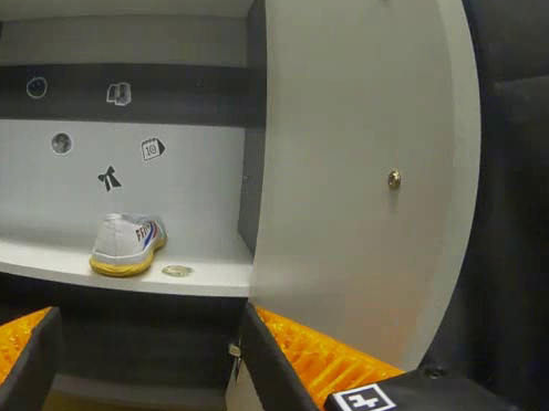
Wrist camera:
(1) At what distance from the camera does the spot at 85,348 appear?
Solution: 0.444 m
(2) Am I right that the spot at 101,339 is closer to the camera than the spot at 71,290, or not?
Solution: yes
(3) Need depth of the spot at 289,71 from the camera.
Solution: 0.291 m
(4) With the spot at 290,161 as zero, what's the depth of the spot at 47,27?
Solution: 0.194 m
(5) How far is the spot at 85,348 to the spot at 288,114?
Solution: 0.471 m
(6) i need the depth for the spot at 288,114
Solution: 0.298 m
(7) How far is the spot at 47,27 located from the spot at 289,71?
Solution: 0.544 m
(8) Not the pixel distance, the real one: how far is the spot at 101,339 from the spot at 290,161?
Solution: 0.442 m
